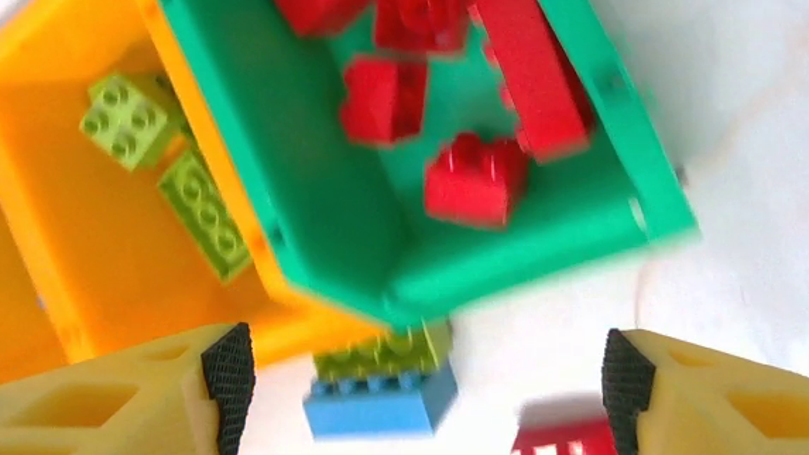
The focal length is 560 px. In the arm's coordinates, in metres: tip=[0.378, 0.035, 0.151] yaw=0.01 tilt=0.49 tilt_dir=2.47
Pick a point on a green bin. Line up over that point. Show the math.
Green bin: pixel (312, 202)
Where the gripper would land: (547, 203)
Offset right in the image: about -0.076 m
Offset up in the image: about 0.001 m
Image right, in the arm's axes = (cos(yaw), sin(yaw)) = (cos(0.01), sin(0.01)) = (1.000, 0.010)
Image up, in the arm's axes = (-sin(yaw), cos(yaw)) = (-0.010, 1.000)
Move = offset right * image right + offset up * image up = -0.076 * (1.000, 0.010) + 0.001 * (-0.010, 1.000) = (-0.076, 0.000) m
New position = tip + move = (0.378, 0.035) + (-0.076, 0.000) = (0.302, 0.035) m
Length of the move = sqrt((-0.076)^2 + 0.000^2) = 0.076 m
Lined up to begin with (within 0.02 m)? 0.076 >= 0.02, so no
